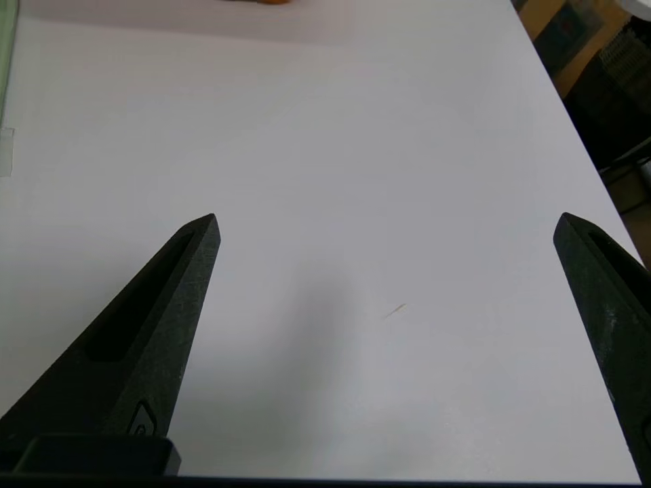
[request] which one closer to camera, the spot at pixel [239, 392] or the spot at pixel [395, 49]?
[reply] The spot at pixel [239, 392] sits closer.
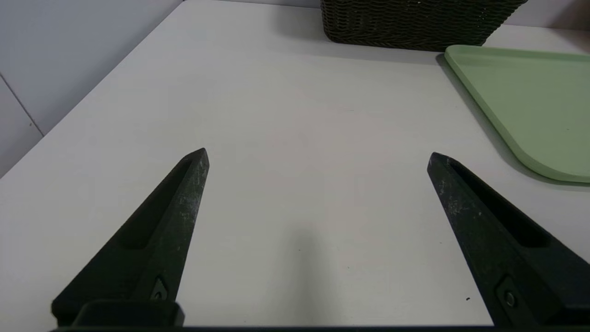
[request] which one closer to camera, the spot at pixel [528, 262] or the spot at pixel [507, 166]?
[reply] The spot at pixel [528, 262] sits closer.
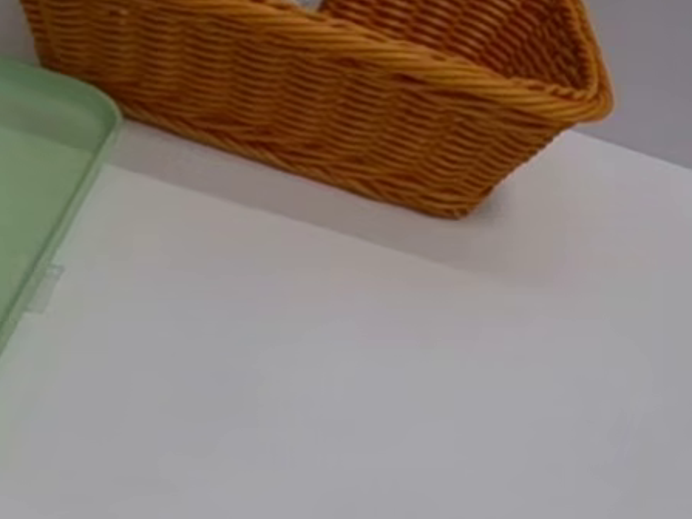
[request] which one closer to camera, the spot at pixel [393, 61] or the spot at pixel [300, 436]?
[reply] The spot at pixel [300, 436] sits closer.
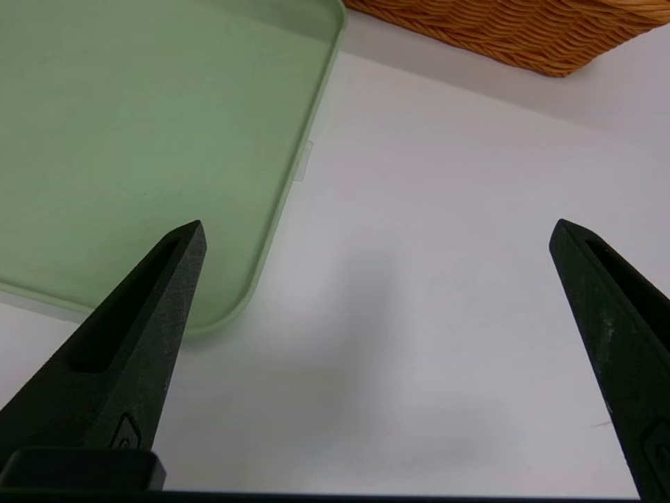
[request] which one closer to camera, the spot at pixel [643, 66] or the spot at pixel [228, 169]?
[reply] The spot at pixel [228, 169] sits closer.
